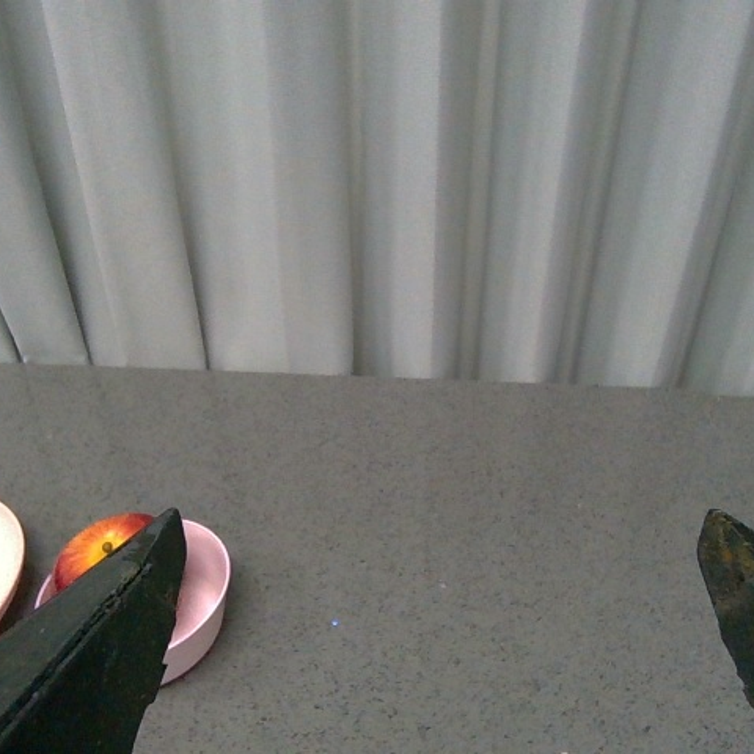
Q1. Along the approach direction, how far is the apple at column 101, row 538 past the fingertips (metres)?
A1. 0.210 metres

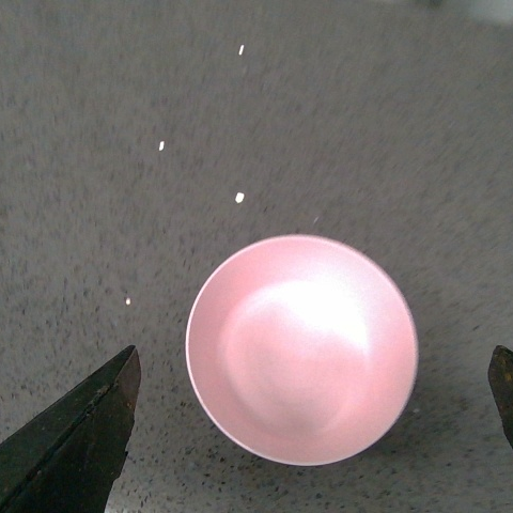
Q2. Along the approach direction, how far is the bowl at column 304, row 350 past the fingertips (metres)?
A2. 0.124 metres

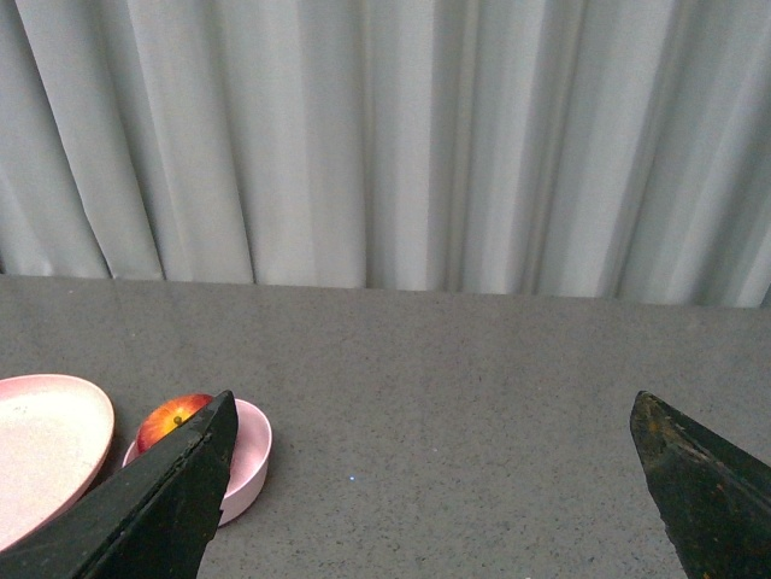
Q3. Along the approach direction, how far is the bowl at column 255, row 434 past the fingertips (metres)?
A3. 0.237 metres

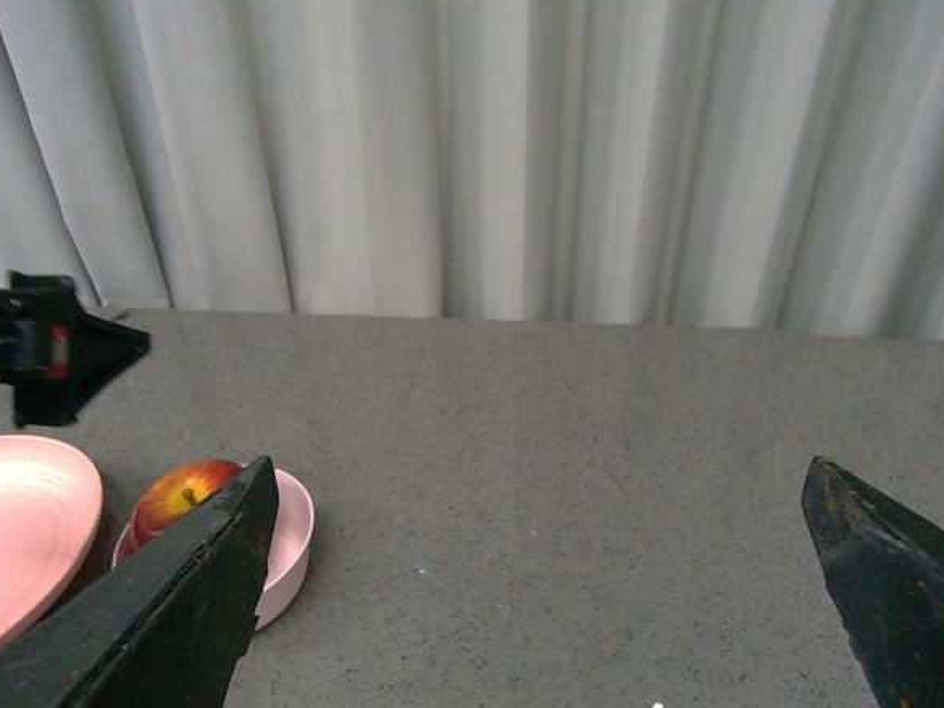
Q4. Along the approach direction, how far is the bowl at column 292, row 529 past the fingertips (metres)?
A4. 0.231 metres

